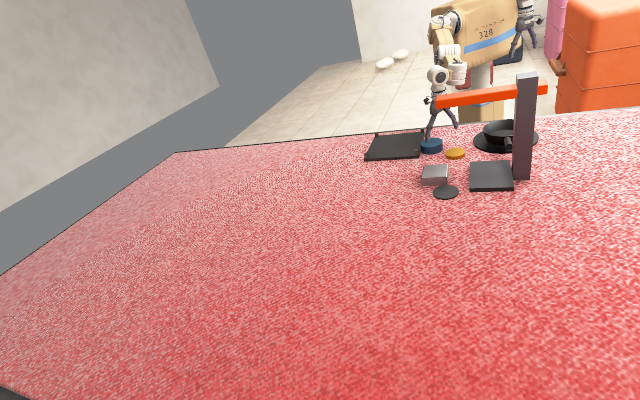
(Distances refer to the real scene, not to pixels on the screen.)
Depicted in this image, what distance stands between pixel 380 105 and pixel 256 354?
173.50 inches

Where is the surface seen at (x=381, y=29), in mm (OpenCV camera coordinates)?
(1271, -3524, 6904)

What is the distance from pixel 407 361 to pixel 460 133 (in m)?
1.106

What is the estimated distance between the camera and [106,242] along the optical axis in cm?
149.2

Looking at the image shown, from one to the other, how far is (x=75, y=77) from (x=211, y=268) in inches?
274.27

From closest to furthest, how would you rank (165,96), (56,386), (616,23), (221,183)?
(56,386) → (221,183) → (616,23) → (165,96)

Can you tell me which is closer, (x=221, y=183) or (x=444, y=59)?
(x=444, y=59)

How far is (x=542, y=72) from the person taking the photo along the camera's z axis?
13.813 feet

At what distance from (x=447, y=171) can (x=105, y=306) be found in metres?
1.258

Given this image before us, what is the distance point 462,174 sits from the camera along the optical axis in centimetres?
122.0

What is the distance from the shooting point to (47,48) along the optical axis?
576.0 centimetres

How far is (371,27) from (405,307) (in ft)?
23.931

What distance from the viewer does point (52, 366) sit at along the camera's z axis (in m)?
0.949

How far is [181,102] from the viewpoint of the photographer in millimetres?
8366

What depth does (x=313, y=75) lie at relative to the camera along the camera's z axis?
7.587 meters

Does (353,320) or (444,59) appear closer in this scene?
(353,320)

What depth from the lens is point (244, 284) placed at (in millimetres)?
1028

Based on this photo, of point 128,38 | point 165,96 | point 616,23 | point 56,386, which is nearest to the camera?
point 56,386

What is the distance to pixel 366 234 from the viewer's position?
1077 millimetres

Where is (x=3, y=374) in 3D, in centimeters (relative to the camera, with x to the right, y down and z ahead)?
(-92.1, 50.8, 97.2)

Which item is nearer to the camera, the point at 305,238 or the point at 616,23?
the point at 305,238

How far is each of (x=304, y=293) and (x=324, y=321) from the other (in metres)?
0.118

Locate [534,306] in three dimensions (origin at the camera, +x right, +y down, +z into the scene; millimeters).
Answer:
(468, 233, 729)
